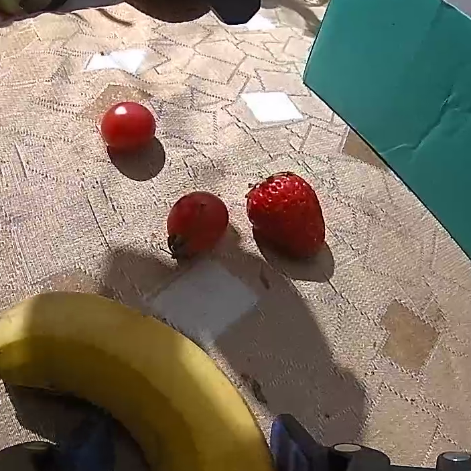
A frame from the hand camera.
**Question:** If the photo were cut vertically halfway between the strawberry at (x=285, y=215) and the cherry tomato at (x=129, y=124), would the cherry tomato at (x=129, y=124) be on the left or right piece?
a: left b: right
**Answer:** a

**Question:** If the image were mirrored left-to-right, which side would the strawberry at (x=285, y=215) be on relative to the cherry tomato at (x=129, y=124), left or right?
a: right b: left
**Answer:** b

